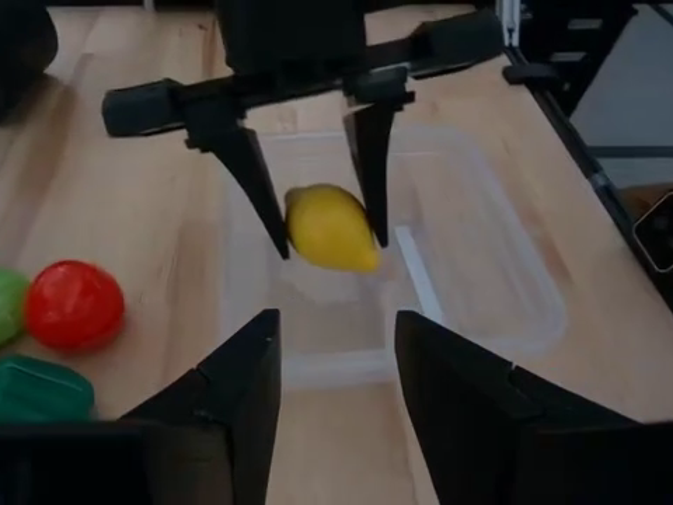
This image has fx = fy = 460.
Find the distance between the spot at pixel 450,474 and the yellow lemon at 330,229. 16.5 centimeters
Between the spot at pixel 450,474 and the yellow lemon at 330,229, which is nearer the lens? the spot at pixel 450,474
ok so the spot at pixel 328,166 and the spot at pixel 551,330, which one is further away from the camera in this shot the spot at pixel 328,166
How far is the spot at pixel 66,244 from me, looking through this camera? 31.7 centimeters
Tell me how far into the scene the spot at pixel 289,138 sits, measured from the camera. 41.5 centimeters
